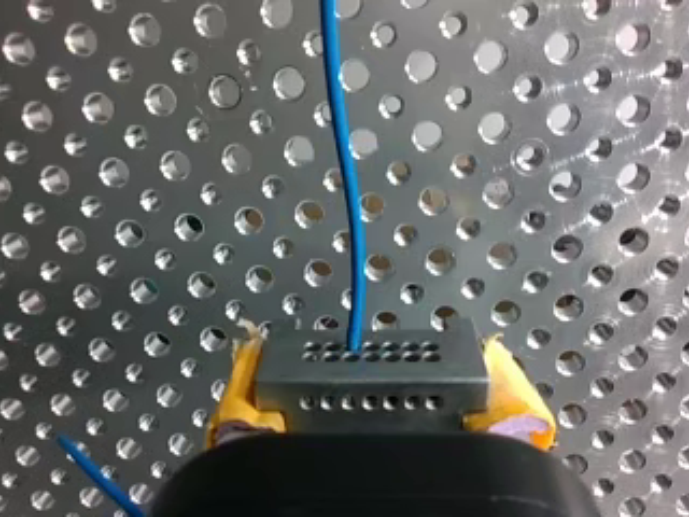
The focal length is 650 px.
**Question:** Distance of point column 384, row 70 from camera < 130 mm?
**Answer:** no

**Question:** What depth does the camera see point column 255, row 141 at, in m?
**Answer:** Close to 0.203 m.

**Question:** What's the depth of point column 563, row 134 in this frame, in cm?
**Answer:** That's 19.5 cm.

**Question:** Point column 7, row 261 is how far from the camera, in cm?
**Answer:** 22.2 cm from the camera.

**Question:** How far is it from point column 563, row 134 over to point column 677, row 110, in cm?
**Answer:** That's roughly 3.3 cm.

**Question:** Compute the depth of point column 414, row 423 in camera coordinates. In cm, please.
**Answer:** Estimated at 11.4 cm.

